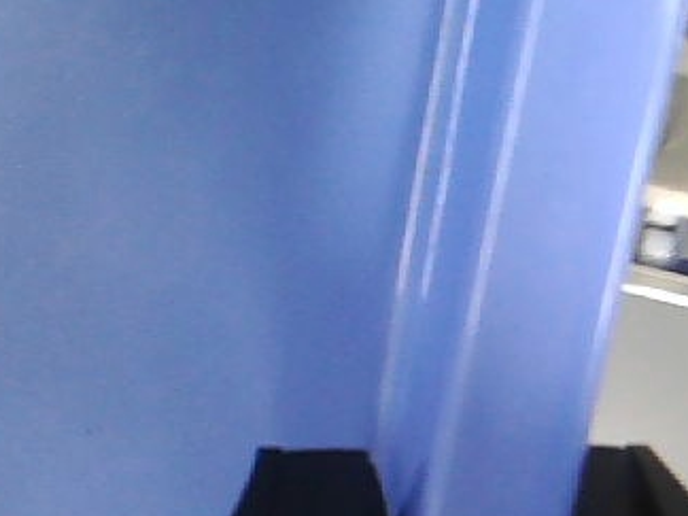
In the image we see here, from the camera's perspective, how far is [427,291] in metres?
0.14

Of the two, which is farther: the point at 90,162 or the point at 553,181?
the point at 90,162

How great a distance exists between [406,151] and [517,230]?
3.15 inches

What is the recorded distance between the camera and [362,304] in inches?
6.91

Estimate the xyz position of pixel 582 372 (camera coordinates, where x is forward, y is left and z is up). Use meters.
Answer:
(0.092, -0.021, -0.010)

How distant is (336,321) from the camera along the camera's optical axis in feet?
0.58

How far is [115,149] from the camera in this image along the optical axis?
17.2cm

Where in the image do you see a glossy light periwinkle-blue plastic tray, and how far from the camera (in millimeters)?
(66, 185), 173 millimeters

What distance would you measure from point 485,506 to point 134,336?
9.8 cm

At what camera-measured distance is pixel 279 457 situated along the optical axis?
10.5cm

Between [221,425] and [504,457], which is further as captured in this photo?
[221,425]

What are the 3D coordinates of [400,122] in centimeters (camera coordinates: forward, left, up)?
(17.0, -0.9, 2.2)

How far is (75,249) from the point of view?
0.575ft

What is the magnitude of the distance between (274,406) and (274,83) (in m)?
0.05

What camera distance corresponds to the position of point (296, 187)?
0.17 metres

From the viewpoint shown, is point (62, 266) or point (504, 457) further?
point (62, 266)

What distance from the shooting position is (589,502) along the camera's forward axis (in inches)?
3.70
